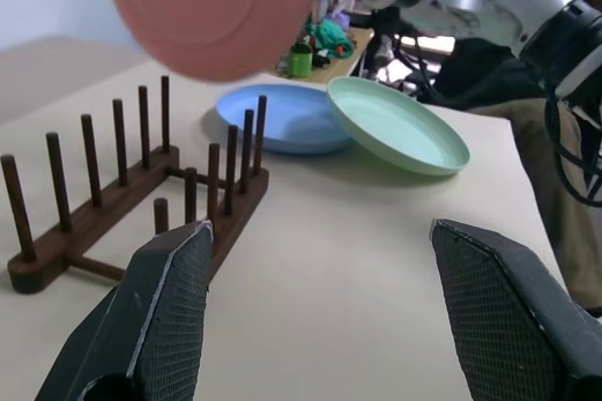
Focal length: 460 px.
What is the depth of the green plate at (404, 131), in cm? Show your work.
True size ≈ 19.2 cm
Endpoints: (328, 91), (465, 164)
Apparent size = √((465 − 328)² + (164 − 91)²) = 155 px
Distance = focal length × true size / apparent size = 460 × 19.2 / 155 = 57.0 cm
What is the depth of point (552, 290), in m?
0.07
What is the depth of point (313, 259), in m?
0.37
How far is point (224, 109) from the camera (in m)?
0.58
